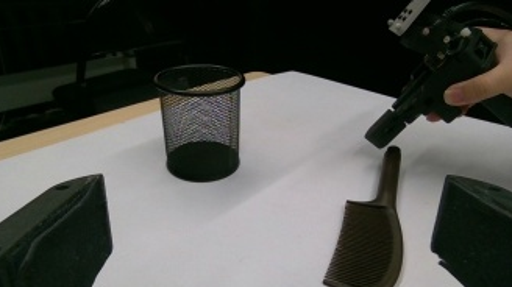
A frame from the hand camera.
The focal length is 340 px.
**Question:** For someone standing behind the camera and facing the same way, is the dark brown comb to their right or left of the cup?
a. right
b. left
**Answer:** a

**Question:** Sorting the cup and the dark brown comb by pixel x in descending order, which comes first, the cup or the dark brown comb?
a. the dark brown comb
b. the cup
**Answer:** a

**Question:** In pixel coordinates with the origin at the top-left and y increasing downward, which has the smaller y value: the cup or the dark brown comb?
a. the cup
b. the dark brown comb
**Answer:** a

